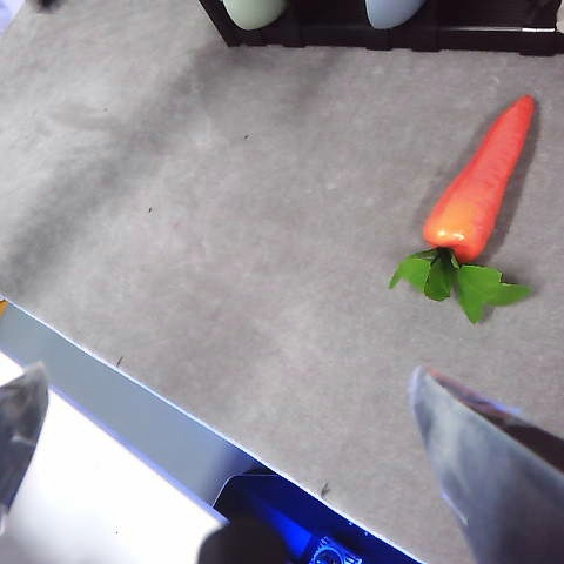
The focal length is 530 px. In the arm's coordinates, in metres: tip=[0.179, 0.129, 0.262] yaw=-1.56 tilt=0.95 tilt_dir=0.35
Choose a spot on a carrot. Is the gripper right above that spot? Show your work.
Carrot: at (479, 181)
Where the gripper would land: (399, 500)
Error right in the picture ≈ 0.089 m
Error up in the picture ≈ 0.193 m
Picture right, in the arm's axes = (cos(yaw), sin(yaw)) = (cos(-1.56), sin(-1.56)) = (0.011, -1.000)
Picture up, in the arm's axes = (-sin(yaw), cos(yaw)) = (1.000, 0.011)
Move = error right × picture right + error up × picture up = 0.089 × (0.011, -1.000) + 0.193 × (1.000, 0.011) = (0.194, -0.087) m
New position = tip + move = (0.179, 0.129) + (0.194, -0.087) = (0.373, 0.042) m
Distance to move = √(0.194² + (-0.087)²) = 0.213 m
Lined up (within 0.02 m)? 0.213 ≥ 0.02, so no
